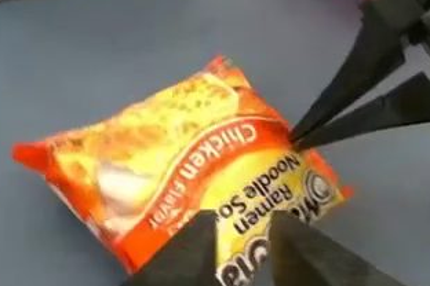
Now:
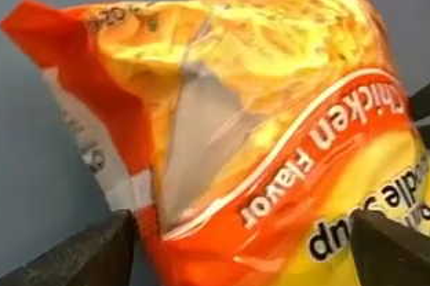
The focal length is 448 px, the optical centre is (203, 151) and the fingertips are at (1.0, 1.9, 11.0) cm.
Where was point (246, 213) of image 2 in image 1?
[151, 221]
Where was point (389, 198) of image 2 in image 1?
[248, 193]
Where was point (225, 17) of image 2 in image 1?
[116, 130]
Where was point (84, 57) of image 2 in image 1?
[52, 166]
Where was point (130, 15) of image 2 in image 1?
[67, 141]
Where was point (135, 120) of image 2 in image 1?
[79, 193]
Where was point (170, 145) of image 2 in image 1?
[100, 200]
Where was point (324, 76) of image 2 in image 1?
[183, 140]
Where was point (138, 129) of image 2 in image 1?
[81, 198]
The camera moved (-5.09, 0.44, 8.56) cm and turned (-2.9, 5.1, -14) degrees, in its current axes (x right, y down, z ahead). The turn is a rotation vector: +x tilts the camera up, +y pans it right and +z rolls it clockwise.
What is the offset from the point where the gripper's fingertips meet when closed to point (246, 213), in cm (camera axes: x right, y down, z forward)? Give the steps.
Match in image 1: (151, 221)
Lens distortion: small
With the camera's turn undone = (151, 221) rotated by (2.9, -5.1, 14) degrees = (98, 179)
Disparity in x = 98 - 246 = -148 px
Pixels from centre = 98 - 203 = -105 px
Depth = (focal length × move right - pixels from centre × move ahead) / disparity = (448 × (-5.09) - (-105) × 8.56) / (-148) = (-2280.32 - (-898.8)) / (-148) = -1381.52 / (-148) = 9.3 cm
Right of the camera = (x - centre x) × depth / focal length = (246 - 203) × 9.3 / 448 = 0.9 cm
Down from the camera = (y - centre y) × depth / focal length = (213 - 151) × 9.3 / 448 = 1.3 cm
Offset = (right, down, depth) - fingertips = (0.9, 1.3, 9.3) - (1.0, 1.9, 11.0) = (-0.1, -0.6, -1.7) cm
Would closing now pinch that exact spot? maybe
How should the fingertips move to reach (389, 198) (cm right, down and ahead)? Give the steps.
Match in image 1: (248, 193)
Lens distortion: small
With the camera's turn undone = (248, 193) rotated by (2.9, -5.1, 14) degrees = (200, 175)
Disparity in x = 200 - 389 = -189 px
Pixels from centre = 200 - 203 = -3 px
Depth = (focal length × move right - pixels from centre × move ahead) / disparity = (448 × (-5.09) - (-3) × 8.56) / (-189) = (-2280.32 - (-25.68)) / (-189) = -2254.64 / (-189) = 11.9 cm
Right of the camera = (x - centre x) × depth / focal length = (389 - 203) × 11.9 / 448 = 4.9 cm
Down from the camera = (y - centre y) × depth / focal length = (198 - 151) × 11.9 / 448 = 1.2 cm
Offset = (right, down, depth) - fingertips = (4.9, 1.2, 11.9) - (1.0, 1.9, 11.0) = (3.9, -0.7, 0.9) cm
Would closing now pinch that exact spot? maybe
